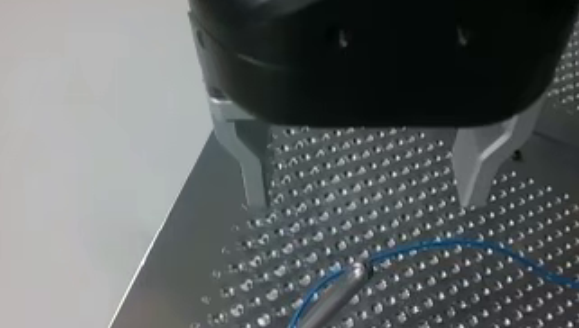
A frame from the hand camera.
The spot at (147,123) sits 18.2 inches from the camera.
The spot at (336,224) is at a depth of 17.6 inches.
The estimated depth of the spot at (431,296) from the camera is 17.1 inches.
